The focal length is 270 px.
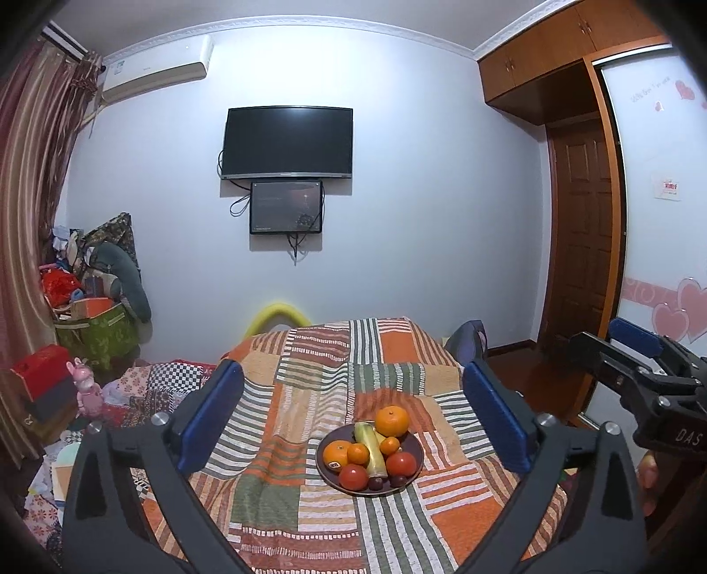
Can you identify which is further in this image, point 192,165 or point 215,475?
point 192,165

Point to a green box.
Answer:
(95, 336)

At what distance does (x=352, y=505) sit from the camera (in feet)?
1.030

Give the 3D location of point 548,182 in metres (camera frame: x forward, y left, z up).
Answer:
(1.777, -1.660, 0.879)

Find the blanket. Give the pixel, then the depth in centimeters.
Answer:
[309, 398], 62.1 centimeters

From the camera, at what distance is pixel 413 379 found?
70.1 cm

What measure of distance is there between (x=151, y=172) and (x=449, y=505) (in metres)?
1.939

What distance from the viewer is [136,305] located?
47.97 inches

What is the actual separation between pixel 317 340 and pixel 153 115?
172.7 centimetres

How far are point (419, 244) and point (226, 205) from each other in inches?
46.76

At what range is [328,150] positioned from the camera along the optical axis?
1.374 metres

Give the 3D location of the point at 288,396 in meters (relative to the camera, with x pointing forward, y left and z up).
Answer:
(0.612, 0.163, -0.274)

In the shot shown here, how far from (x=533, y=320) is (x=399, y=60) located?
2400 mm

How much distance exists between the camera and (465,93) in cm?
153.5

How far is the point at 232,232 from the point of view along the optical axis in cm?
140.8

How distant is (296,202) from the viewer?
1.382 meters

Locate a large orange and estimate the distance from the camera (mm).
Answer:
(391, 420), 463 mm

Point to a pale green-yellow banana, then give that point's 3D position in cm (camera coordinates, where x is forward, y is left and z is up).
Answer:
[370,446], at (40.5, -2.7, -27.6)

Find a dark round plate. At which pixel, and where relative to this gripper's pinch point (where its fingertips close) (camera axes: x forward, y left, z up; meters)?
[409, 479], offset (0.225, -0.090, -0.285)

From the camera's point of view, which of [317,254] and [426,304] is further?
[426,304]

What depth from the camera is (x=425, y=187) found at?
160.9cm
